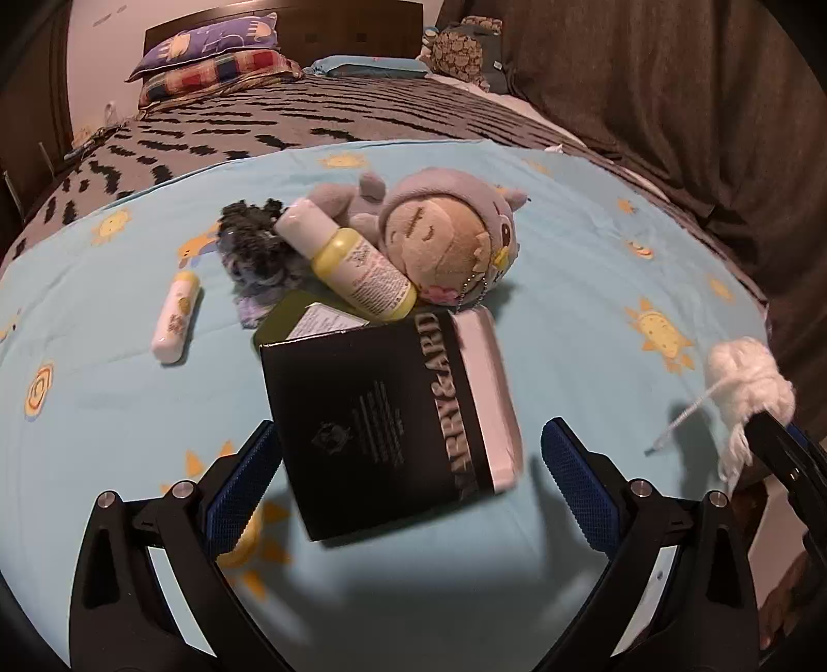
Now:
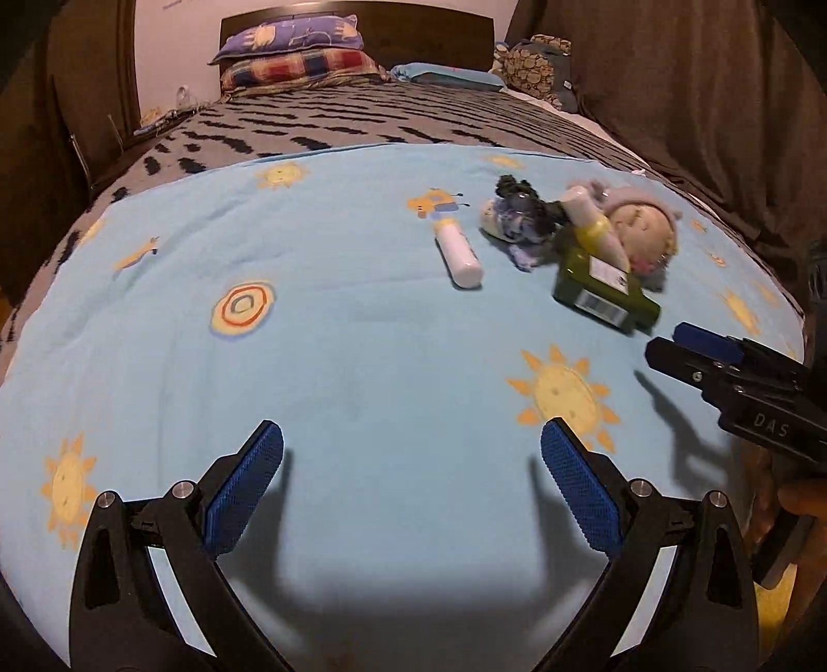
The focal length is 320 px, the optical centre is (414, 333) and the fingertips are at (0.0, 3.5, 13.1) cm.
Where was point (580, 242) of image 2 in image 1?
[321, 278]
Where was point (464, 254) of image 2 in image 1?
[163, 325]
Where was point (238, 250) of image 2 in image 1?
[50, 327]
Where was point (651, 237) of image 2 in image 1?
[438, 249]
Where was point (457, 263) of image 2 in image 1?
[156, 337]
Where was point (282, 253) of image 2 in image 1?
[72, 329]
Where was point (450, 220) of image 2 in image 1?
[184, 273]
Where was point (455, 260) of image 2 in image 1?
[156, 334]
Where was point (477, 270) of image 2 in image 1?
[167, 345]
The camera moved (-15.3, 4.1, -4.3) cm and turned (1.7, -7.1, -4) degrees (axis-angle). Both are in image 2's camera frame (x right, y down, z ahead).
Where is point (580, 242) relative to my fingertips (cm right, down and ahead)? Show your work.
Match in image 1: (321, 278)
Lens distortion: too large to triangulate
Depth ≈ 20.5 cm
Right of the camera ≈ 12.2 cm
Down from the camera ≈ -6.6 cm
Offset = (right, down, depth) − fingertips = (12.2, -6.6, 20.5) − (0.0, 3.5, 13.1) = (12.2, -10.1, 7.4) cm
Is that point where the fingertips would close? no
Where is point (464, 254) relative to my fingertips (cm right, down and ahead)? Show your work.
Match in image 1: (163, 325)
Lens distortion: too large to triangulate
Depth ≈ 19.7 cm
Right of the camera ≈ 3.2 cm
Down from the camera ≈ -5.0 cm
Offset = (right, down, depth) − fingertips = (3.2, -5.0, 19.7) − (0.0, 3.5, 13.1) = (3.2, -8.5, 6.6) cm
Is that point where the fingertips would close? no
